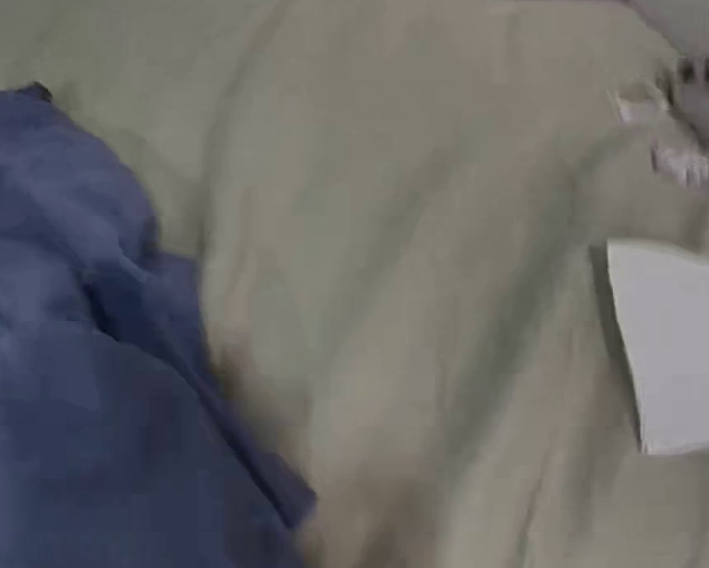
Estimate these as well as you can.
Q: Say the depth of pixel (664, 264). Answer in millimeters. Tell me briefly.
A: Pixel (664, 264) sits about 198mm away.
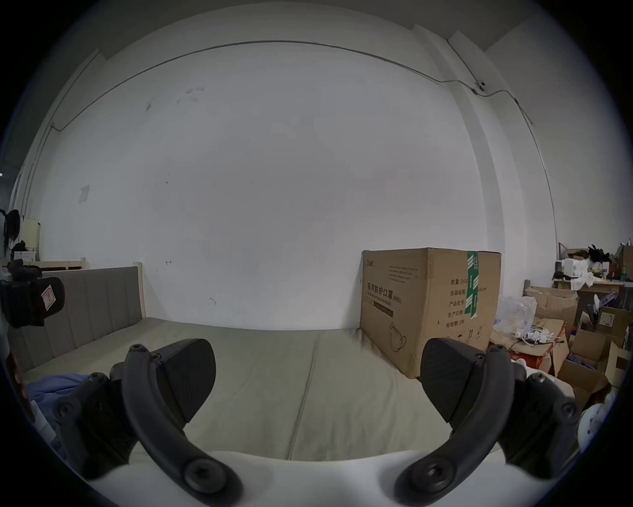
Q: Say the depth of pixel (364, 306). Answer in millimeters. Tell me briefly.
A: Pixel (364, 306) sits about 1097mm away.
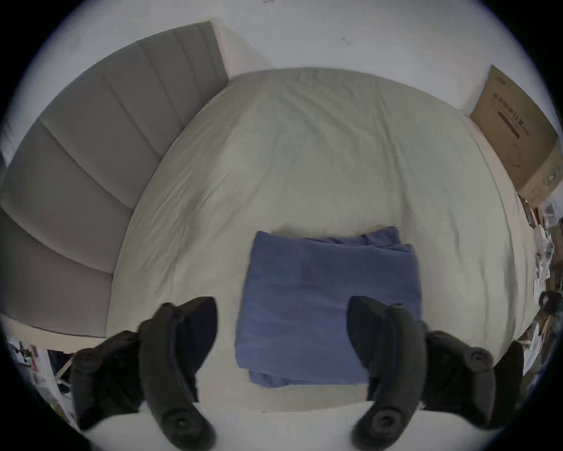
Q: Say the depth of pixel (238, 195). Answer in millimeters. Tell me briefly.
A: Pixel (238, 195) sits about 270mm away.
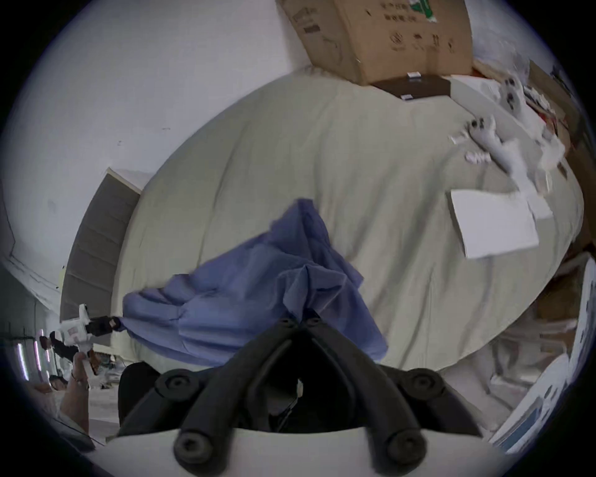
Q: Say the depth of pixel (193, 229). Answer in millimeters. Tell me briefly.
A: Pixel (193, 229) sits about 346mm away.
